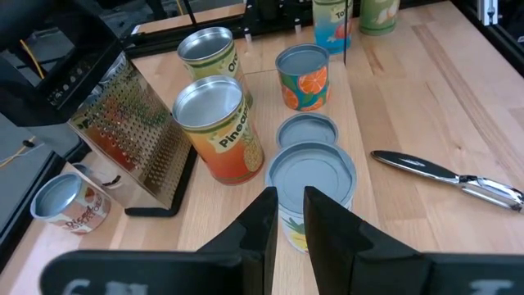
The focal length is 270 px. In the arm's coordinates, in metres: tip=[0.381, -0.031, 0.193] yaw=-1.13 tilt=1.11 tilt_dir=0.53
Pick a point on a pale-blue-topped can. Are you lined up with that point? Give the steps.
Pale-blue-topped can: pixel (311, 175)
Where the gripper would land if it went straight down: below the image
Offset right in the image ≈ 0.014 m
Offset up in the image ≈ 0.060 m
Image right, in the arm's axes = (cos(yaw), sin(yaw)) = (cos(-1.13), sin(-1.13)) = (0.427, -0.904)
Image up, in the arm's axes = (-sin(yaw), cos(yaw)) = (0.904, 0.427)
Move = offset right · image right + offset up · image up = 0.014 · (0.427, -0.904) + 0.060 · (0.904, 0.427) = (0.060, 0.013) m
Target = tip + move = (0.381, -0.031) + (0.060, 0.013) = (0.441, -0.018) m
Length of the move = √(0.060² + 0.013²) = 0.061 m
Lined up (within 0.02 m)? 0.061 ≥ 0.02, so no
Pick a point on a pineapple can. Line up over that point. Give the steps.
Pineapple can: pixel (217, 123)
Where the gripper would land if it went straight down: below the image
Offset right in the image ≈ -0.058 m
Offset up in the image ≈ 0.108 m
Image right, in the arm's axes = (cos(yaw), sin(yaw)) = (cos(-1.13), sin(-1.13)) = (0.427, -0.904)
Image up, in the arm's axes = (-sin(yaw), cos(yaw)) = (0.904, 0.427)
Move = offset right · image right + offset up · image up = -0.058 · (0.427, -0.904) + 0.108 · (0.904, 0.427) = (0.073, 0.099) m
Target = tip + move = (0.381, -0.031) + (0.073, 0.099) = (0.454, 0.068) m
Length of the move = √(0.073² + 0.099²) = 0.123 m
Lined up already (within 0.02 m)? 0.123 ≥ 0.02, so no
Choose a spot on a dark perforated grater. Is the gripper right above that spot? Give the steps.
Dark perforated grater: pixel (132, 123)
Where the gripper would land if it went straight down: below the image
Offset right in the image ≈ -0.168 m
Offset up in the image ≈ 0.157 m
Image right, in the arm's axes = (cos(yaw), sin(yaw)) = (cos(-1.13), sin(-1.13)) = (0.427, -0.904)
Image up, in the arm's axes = (-sin(yaw), cos(yaw)) = (0.904, 0.427)
Move = offset right · image right + offset up · image up = -0.168 · (0.427, -0.904) + 0.157 · (0.904, 0.427) = (0.070, 0.219) m
Target = tip + move = (0.381, -0.031) + (0.070, 0.219) = (0.451, 0.188) m
Length of the move = √(0.070² + 0.219²) = 0.230 m
Lined up (within 0.02 m)? 0.230 ≥ 0.02, so no
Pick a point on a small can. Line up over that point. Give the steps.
Small can: pixel (70, 201)
Where the gripper would land if it went straight down: below the image
Offset right in the image ≈ -0.273 m
Offset up in the image ≈ 0.111 m
Image right, in the arm's axes = (cos(yaw), sin(yaw)) = (cos(-1.13), sin(-1.13)) = (0.427, -0.904)
Image up, in the arm's axes = (-sin(yaw), cos(yaw)) = (0.904, 0.427)
Move = offset right · image right + offset up · image up = -0.273 · (0.427, -0.904) + 0.111 · (0.904, 0.427) = (-0.016, 0.294) m
Target = tip + move = (0.381, -0.031) + (-0.016, 0.294) = (0.365, 0.263) m
Length of the move = √((-0.016)² + 0.294²) = 0.294 m
Lined up already (within 0.02 m)? 0.294 ≥ 0.02, so no
